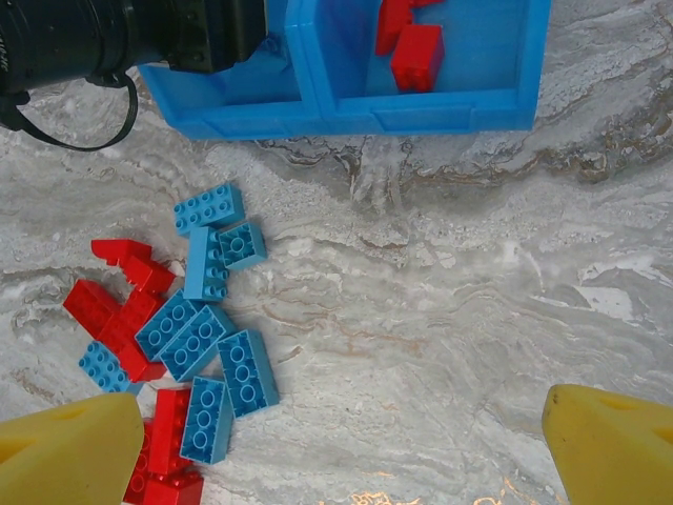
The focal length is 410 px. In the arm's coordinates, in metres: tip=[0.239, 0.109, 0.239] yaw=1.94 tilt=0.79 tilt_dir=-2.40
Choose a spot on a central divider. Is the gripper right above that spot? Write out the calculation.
Central divider: at (310, 42)
Going straight down, the gripper lands at: (450, 379)
Gap right in the picture ≈ -0.060 m
Gap up in the picture ≈ 0.222 m
Picture right, in the arm's axes = (cos(yaw), sin(yaw)) = (cos(1.94), sin(1.94)) = (-0.361, 0.933)
Picture up, in the arm's axes = (-sin(yaw), cos(yaw)) = (-0.933, -0.361)
Move = gap right · picture right + gap up · picture up = -0.060 · (-0.361, 0.933) + 0.222 · (-0.933, -0.361) = (-0.185, -0.136) m
Goal = tip + move = (0.239, 0.109) + (-0.185, -0.136) = (0.054, -0.027) m
Length of the move = √((-0.185)² + (-0.136)²) = 0.230 m
Lined up (within 0.02 m)? 0.230 ≥ 0.02, so no
